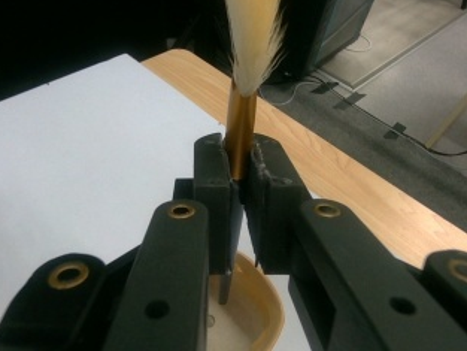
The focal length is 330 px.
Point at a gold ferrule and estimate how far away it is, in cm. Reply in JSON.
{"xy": [240, 111], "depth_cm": 9.4}
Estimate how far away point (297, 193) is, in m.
0.080
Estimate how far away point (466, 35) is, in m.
2.198
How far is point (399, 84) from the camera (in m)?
1.757
